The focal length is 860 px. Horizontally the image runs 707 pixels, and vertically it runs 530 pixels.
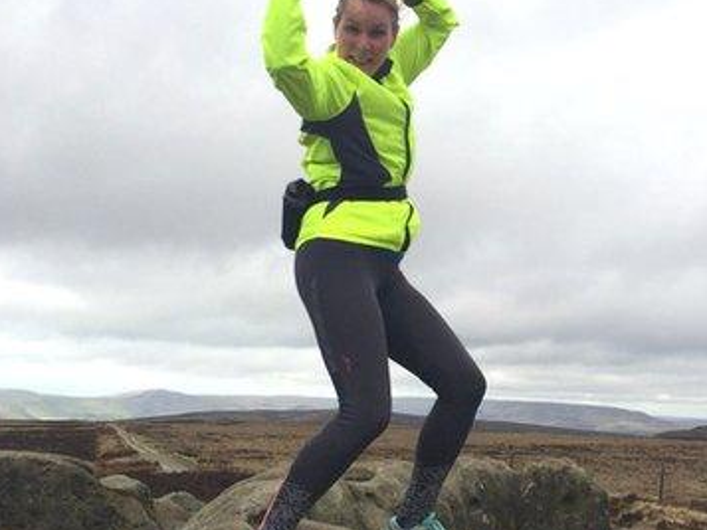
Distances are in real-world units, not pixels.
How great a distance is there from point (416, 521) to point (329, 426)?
39.1 inches

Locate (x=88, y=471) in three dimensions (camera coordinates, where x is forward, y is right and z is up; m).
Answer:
(11.72, -3.48, -2.73)

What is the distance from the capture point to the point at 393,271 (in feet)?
15.5

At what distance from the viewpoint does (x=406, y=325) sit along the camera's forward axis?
15.6ft

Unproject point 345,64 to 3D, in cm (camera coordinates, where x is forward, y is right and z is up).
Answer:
(446, -4, 104)

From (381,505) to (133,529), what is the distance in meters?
3.55

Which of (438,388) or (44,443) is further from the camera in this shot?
(44,443)

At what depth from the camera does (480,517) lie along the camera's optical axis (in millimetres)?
10881

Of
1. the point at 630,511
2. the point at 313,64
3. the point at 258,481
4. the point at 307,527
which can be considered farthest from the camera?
the point at 630,511

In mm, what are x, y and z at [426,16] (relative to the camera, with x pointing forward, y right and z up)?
(5208, 449, 1512)

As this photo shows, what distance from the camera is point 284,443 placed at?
7517cm

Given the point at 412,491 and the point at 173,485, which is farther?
the point at 173,485

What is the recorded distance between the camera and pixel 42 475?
11.2 meters

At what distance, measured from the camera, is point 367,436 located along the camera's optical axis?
14.3ft

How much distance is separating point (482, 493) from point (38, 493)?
5561 millimetres

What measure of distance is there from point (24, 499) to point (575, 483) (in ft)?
24.6

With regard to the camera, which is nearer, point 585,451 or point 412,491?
point 412,491

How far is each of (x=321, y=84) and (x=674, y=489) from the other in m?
40.4

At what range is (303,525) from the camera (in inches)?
250

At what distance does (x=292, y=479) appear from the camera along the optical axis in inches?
177

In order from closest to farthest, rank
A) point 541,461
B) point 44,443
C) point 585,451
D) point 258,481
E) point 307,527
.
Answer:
point 307,527, point 258,481, point 541,461, point 44,443, point 585,451

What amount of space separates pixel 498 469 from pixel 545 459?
162cm

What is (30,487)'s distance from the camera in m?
11.1
